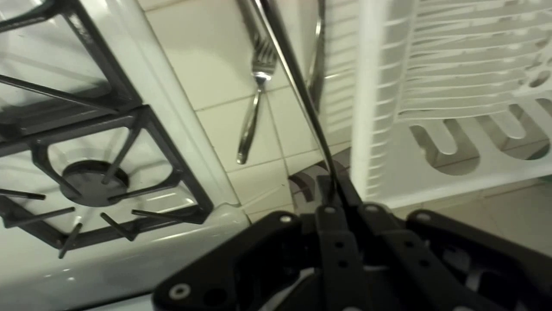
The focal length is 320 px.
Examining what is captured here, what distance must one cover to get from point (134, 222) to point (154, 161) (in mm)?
126

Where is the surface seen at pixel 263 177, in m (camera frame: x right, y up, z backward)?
(-0.022, -0.028, -0.456)

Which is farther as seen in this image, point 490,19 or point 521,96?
point 521,96

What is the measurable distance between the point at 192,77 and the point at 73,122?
0.139m

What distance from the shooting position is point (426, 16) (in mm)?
307

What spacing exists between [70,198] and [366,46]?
41.3cm

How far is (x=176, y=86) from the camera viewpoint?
329 millimetres

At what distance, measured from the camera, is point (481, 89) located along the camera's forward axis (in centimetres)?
36.3

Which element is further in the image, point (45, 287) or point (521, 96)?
point (45, 287)

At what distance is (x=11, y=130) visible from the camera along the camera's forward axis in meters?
0.331

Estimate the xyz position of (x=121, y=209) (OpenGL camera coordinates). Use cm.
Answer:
(-23.4, -7.6, -47.4)

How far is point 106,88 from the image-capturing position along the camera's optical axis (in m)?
0.352

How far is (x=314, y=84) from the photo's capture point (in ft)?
1.145

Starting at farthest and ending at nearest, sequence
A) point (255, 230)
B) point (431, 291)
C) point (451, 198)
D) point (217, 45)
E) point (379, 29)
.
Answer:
point (451, 198), point (217, 45), point (379, 29), point (255, 230), point (431, 291)

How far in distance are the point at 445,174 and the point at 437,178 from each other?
0.035 ft

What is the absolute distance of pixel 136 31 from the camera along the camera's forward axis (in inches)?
11.08

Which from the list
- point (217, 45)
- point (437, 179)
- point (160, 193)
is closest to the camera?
point (217, 45)

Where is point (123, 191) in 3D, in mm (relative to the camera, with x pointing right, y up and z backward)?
(-213, -46, -434)

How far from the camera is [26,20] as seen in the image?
0.241 metres

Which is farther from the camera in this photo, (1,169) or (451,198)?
(451,198)

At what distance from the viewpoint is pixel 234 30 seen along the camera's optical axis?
0.293 metres

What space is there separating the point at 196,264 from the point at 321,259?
38 millimetres

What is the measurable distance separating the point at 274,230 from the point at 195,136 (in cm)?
29.5
